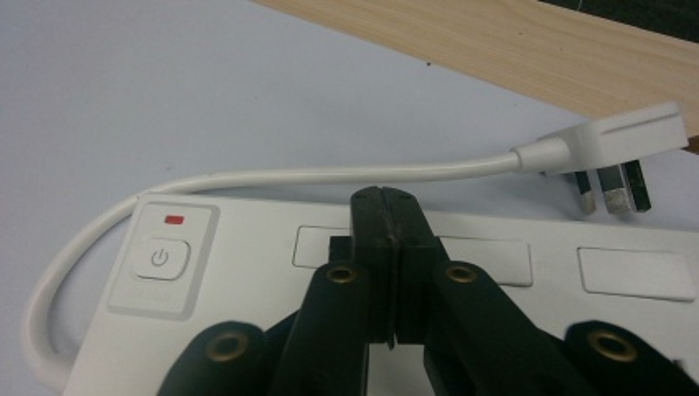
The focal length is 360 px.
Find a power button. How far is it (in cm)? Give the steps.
Pixel: (160, 258)
Opposite edges: (158, 279), (162, 240)
Span in pixels = sqrt((162 - 158)^2 + (279 - 240)^2) = 39 px
True span ≈ 1.3 cm
Depth = focal length * true span / span in pixels = 360 * 1.3 / 39 = 12.0 cm
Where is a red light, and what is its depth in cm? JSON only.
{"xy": [173, 218], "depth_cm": 12.4}
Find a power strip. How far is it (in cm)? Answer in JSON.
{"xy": [220, 259], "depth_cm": 11.8}
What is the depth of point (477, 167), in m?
0.13
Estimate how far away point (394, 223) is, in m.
0.09
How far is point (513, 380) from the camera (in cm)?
4.8
